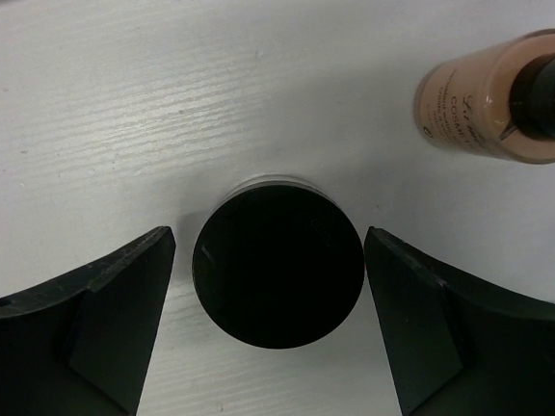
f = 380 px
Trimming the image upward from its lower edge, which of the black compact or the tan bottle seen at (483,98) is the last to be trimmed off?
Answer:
The tan bottle
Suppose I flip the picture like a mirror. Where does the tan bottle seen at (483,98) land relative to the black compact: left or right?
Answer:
Left
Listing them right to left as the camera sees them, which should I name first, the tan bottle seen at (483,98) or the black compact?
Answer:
The tan bottle
